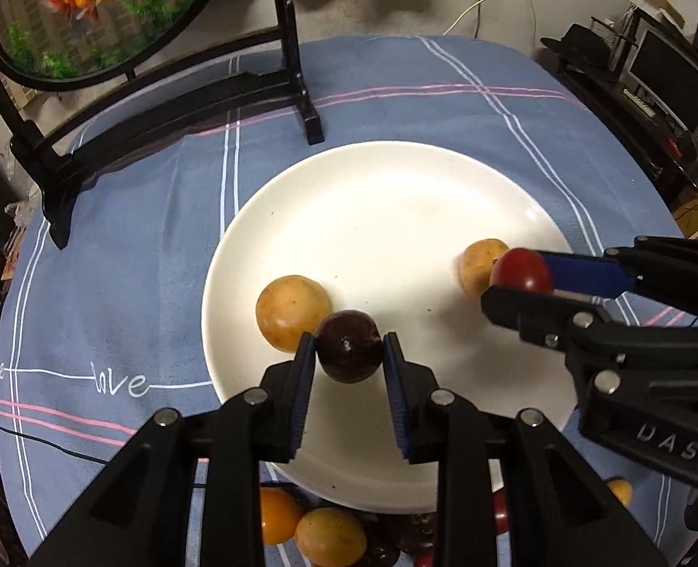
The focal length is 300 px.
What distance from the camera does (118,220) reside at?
23.8 cm

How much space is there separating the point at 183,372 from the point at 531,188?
0.321 m

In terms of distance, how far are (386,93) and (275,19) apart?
0.691 m

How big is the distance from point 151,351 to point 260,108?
0.965ft

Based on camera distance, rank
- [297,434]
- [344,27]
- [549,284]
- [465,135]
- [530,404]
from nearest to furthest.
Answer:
1. [297,434]
2. [549,284]
3. [530,404]
4. [465,135]
5. [344,27]

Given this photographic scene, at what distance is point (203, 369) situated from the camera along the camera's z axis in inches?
7.11

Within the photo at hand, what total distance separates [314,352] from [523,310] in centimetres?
8.1

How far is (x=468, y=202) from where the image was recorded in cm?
21.7

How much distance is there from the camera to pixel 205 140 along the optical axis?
28.4 cm

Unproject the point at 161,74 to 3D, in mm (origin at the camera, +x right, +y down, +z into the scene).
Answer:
(-188, -204, 200)

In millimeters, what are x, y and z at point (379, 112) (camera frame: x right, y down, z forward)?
(32, -181, 281)

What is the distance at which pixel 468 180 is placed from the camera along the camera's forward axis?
217 millimetres

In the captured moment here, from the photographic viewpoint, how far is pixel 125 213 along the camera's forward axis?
241 millimetres

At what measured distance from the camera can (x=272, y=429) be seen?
0.071 m

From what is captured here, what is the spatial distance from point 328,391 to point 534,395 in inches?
5.15

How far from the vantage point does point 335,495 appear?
121 mm

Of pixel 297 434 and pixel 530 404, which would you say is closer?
pixel 297 434

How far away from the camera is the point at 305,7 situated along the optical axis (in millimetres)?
591

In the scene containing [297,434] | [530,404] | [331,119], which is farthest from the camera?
[331,119]

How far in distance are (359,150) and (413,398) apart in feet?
0.641

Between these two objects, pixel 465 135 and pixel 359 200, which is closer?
pixel 359 200

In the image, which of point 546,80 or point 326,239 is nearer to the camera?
point 326,239

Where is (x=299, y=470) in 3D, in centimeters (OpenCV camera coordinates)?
(-2.4, 9.5, 12.9)
